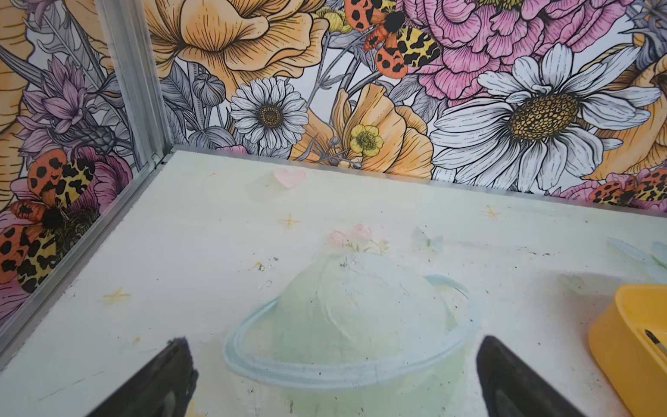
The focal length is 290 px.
1. From point column 323, row 314, how far is point column 296, row 175 in cm?
22.7 cm
2. Assess if point column 323, row 314 is at a larger distance from the camera than point column 296, row 175. Yes or no?
no
3. What is the distance between the camera and point column 187, row 94 in cm?
46.0 cm
4. depth from camera for point column 596, row 178
I need it in cm.
53.2 cm
5. is point column 433, row 247 more distant from the lens than point column 208, row 404
Yes or no?
yes
6. What's the distance to point column 380, row 142 from the camera position in cm?
50.1 cm
7. What's the straight distance from point column 433, row 247 over to point column 187, row 94 in cm?
43.5 cm
8. Compute the norm of the vector from point column 380, row 142 to point column 208, row 404. I need it in cm.
40.7 cm
